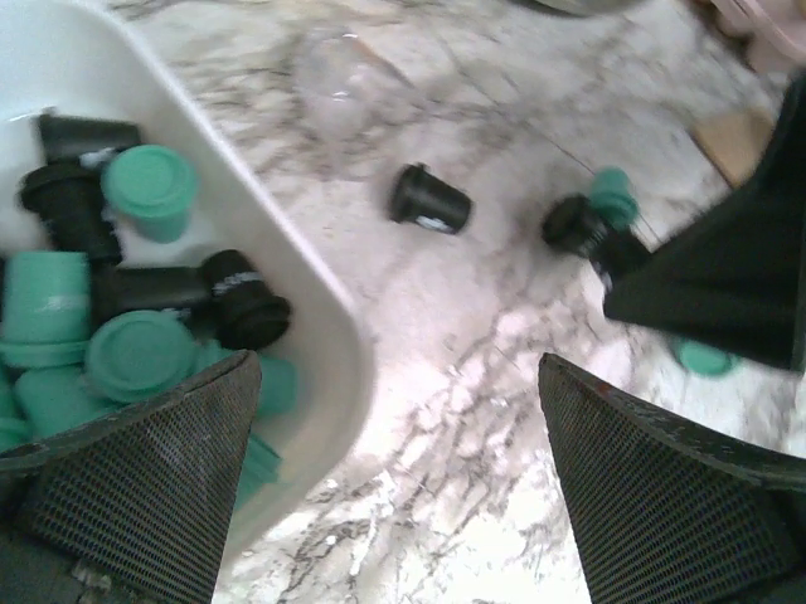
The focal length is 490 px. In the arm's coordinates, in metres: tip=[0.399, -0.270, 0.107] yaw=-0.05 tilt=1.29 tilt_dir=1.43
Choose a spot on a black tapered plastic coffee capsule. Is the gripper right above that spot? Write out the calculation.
Black tapered plastic coffee capsule: pixel (426, 201)
Going straight down, the gripper lands at: (353, 391)
Gap right in the image ≈ 0.043 m
Gap up in the image ≈ 0.115 m
Image right, in the arm's axes = (cos(yaw), sin(yaw)) = (cos(-0.05), sin(-0.05)) = (0.999, -0.050)
Image up, in the arm's axes = (-sin(yaw), cos(yaw)) = (0.050, 0.999)
Move = gap right × image right + gap up × image up = 0.043 × (0.999, -0.050) + 0.115 × (0.050, 0.999) = (0.049, 0.113) m
Goal = tip + move = (0.399, -0.270) + (0.049, 0.113) = (0.448, -0.157) m
Length of the move = √(0.049² + 0.113²) = 0.123 m
Lined up (within 0.02 m)? 0.123 ≥ 0.02, so no
